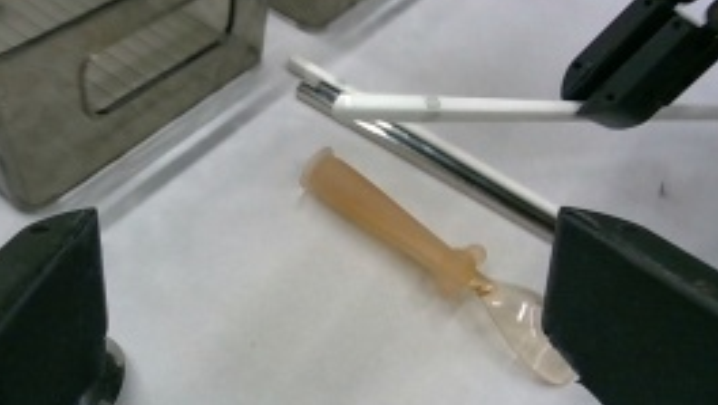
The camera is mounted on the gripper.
Which one's nearer, the spot at (471, 191) or the tan-handled spoon at (425, 251)? -> The tan-handled spoon at (425, 251).
The spot at (692, 400) is how far from the tan-handled spoon at (425, 251)? -> ~16.0 centimetres.
Is the spot at (512, 273) more distant from the camera than 60 centimetres? -> No.
Let me know the depth of the spot at (692, 400). -> ~7.6 centimetres.
i need the depth for the spot at (352, 25) -> ~34.8 centimetres.
What distance separates the spot at (289, 284) from the camera? -> ~22.6 centimetres.
depth from camera for the spot at (66, 82) -> ~19.4 centimetres.
How much distance lies between the spot at (66, 82) and the spot at (651, 72), point to point? -> ~19.1 centimetres.
